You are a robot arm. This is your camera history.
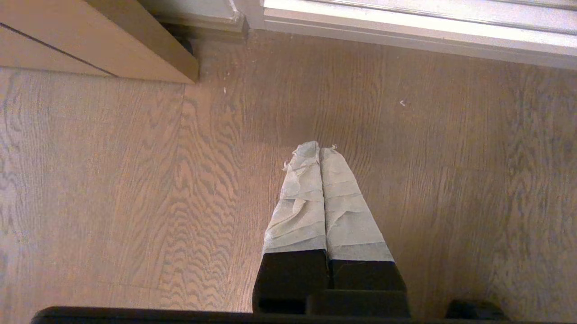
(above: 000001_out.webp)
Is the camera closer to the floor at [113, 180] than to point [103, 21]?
no
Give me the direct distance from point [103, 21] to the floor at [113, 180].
16.0 inches
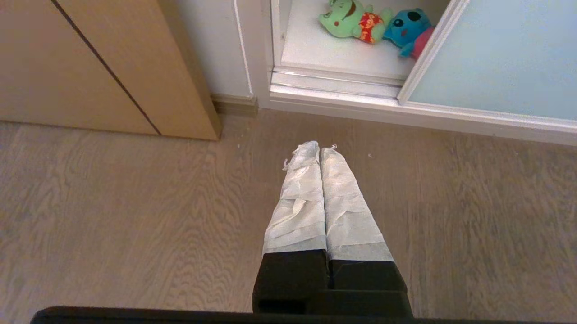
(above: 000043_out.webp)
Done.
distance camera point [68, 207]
29.7 inches
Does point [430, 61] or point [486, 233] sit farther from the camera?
point [486, 233]
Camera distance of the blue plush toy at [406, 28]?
31.7 inches
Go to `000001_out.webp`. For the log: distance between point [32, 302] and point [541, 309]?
43.1 inches
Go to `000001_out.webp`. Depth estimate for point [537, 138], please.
23.9 inches
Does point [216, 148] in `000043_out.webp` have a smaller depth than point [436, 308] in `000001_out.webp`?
no
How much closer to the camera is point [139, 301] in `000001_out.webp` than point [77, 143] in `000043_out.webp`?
7.7 inches
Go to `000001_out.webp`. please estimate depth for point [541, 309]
24.2 inches
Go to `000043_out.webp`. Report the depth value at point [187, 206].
29.8 inches
